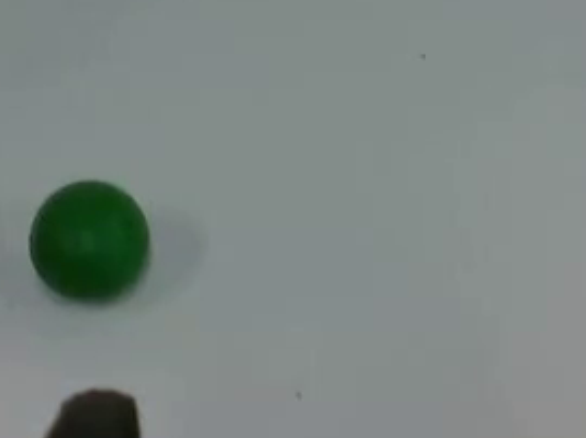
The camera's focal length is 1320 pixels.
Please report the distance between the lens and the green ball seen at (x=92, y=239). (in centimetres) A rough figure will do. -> 47 centimetres.
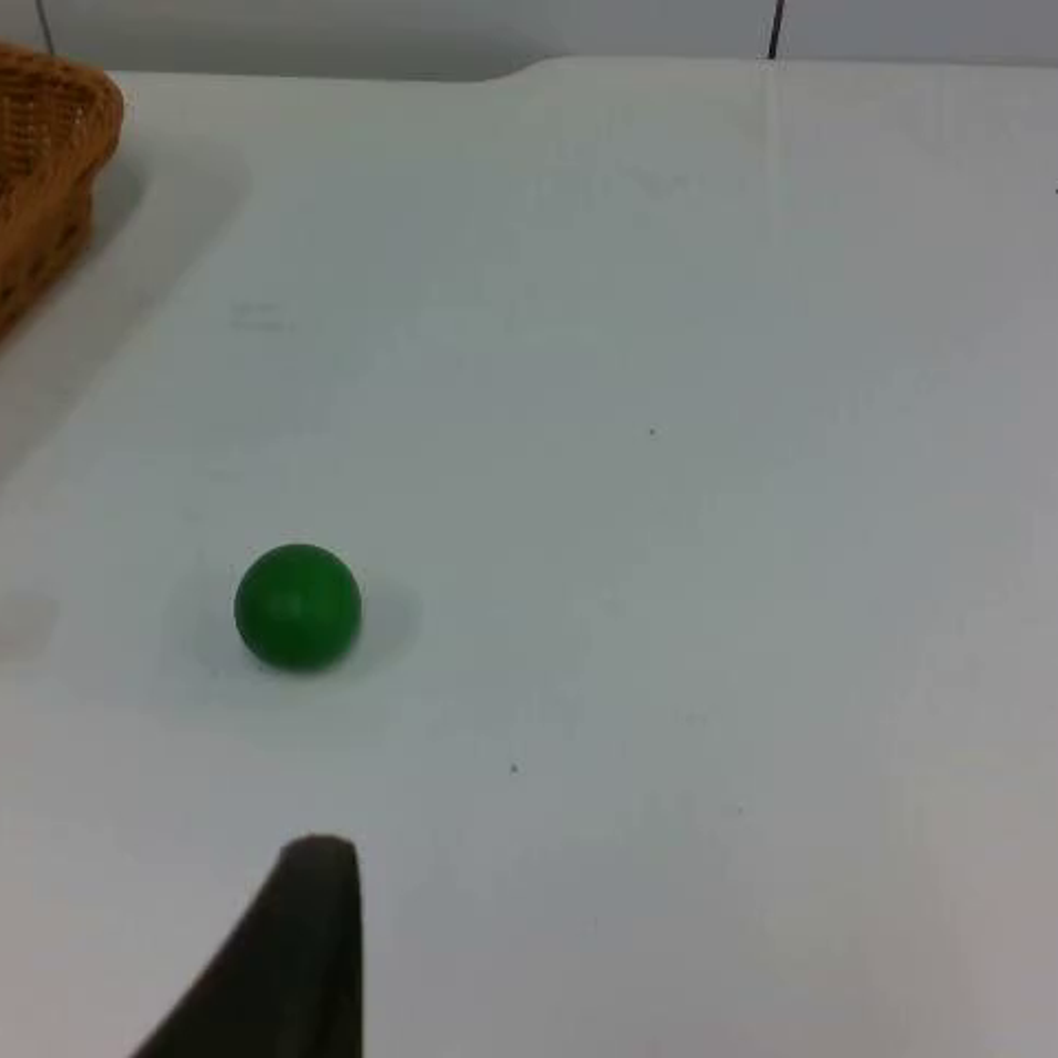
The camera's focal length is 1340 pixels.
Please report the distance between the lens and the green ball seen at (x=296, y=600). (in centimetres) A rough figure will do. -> 46 centimetres.
